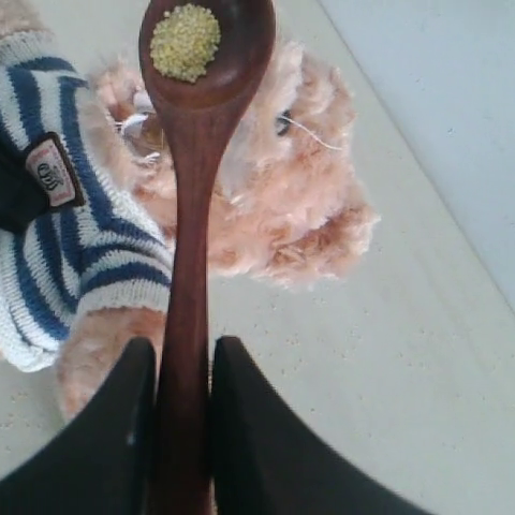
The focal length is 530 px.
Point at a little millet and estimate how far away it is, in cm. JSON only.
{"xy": [185, 41], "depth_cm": 13.1}
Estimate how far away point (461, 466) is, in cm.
40.0
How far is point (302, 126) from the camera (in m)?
0.200
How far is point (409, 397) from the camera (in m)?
0.411
